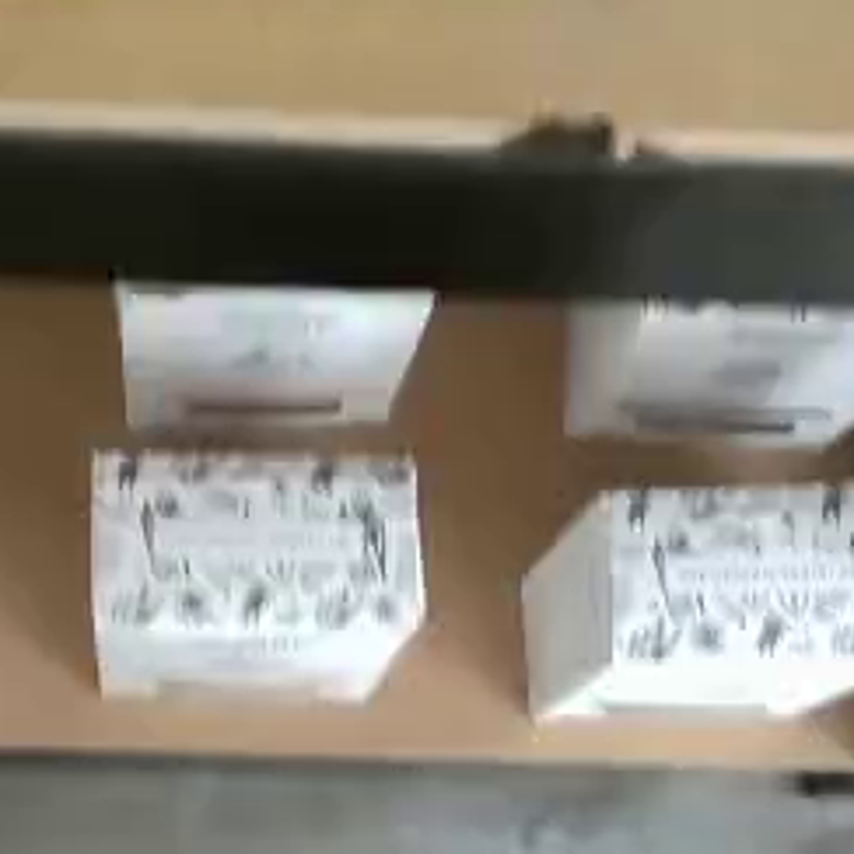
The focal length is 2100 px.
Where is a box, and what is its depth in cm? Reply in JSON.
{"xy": [257, 572], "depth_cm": 77.3}
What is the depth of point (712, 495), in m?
0.79
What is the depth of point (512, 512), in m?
0.97
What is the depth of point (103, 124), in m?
0.31
